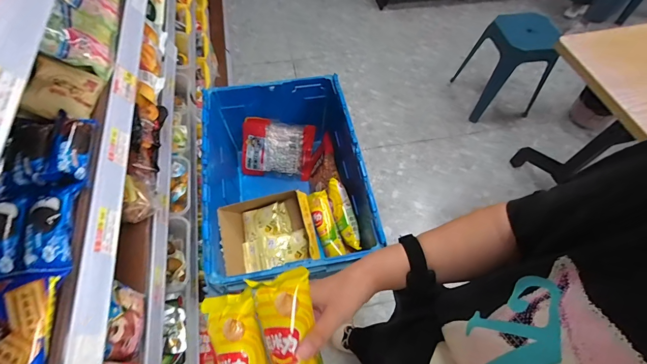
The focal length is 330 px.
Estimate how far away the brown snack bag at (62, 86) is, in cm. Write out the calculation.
Opposite edges: (28, 81), (95, 105)
Physical size: about 10.8 cm
Size in pixels = sqrt((95 - 28)^2 + (105 - 81)^2) = 71 px
Depth = focal length * physical size / size in pixels = 330 * 10.8 / 71 = 50.2 cm
